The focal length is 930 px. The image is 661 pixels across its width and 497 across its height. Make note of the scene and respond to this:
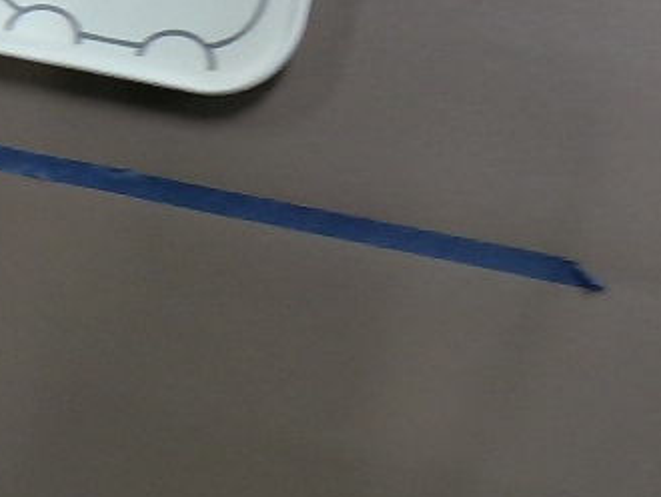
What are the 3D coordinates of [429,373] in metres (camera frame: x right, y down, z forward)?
(0.037, 0.047, 0.349)

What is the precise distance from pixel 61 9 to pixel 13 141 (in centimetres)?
5.6

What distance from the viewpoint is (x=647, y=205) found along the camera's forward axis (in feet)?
1.137

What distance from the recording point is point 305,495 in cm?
35.0

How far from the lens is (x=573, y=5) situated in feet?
1.158

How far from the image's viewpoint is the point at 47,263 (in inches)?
14.26

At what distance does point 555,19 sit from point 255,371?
0.579ft

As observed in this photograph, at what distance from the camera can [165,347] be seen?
357 millimetres

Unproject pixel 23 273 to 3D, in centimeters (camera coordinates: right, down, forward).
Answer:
(-12.1, 1.0, 36.3)

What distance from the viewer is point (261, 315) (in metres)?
0.355

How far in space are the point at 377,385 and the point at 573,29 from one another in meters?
0.154

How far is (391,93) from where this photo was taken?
0.356m

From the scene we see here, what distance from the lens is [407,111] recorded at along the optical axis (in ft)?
1.166

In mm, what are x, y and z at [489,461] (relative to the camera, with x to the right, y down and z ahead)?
(59, 80, 346)

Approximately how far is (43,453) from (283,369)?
0.099 meters

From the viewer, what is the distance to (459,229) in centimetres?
35.1

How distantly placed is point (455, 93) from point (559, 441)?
0.448ft

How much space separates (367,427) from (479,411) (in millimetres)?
42
